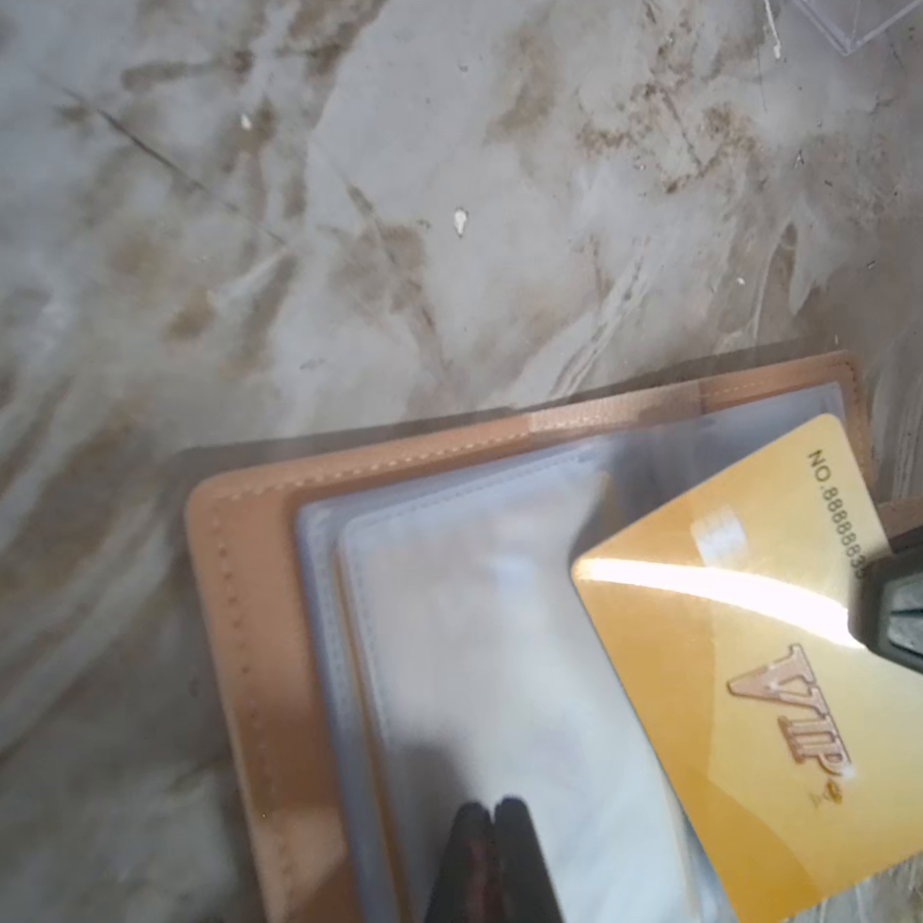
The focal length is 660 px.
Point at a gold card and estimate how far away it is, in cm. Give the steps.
Position in the image: (807, 742)
Edge pixels: (699, 486), (884, 869)
Size in pixels = sqrt((884 - 699)^2 + (869 - 486)^2) = 425 px
Physical size: about 7.8 cm
Distance from the camera = focal length * physical size / size in pixels = 660 * 7.8 / 425 = 12.1 cm
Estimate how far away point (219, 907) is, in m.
0.091
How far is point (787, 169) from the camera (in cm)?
16.5
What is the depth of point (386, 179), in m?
0.106
